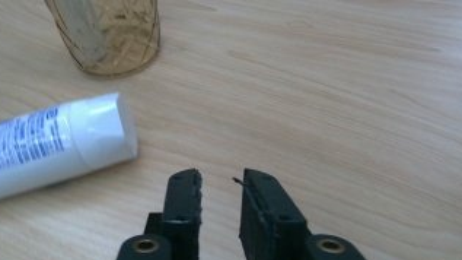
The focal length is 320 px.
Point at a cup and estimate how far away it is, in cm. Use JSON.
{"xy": [108, 28], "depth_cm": 20.5}
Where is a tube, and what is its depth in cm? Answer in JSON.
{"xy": [26, 152], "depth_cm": 15.8}
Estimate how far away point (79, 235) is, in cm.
16.3
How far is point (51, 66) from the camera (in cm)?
24.8
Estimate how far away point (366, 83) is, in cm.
21.4
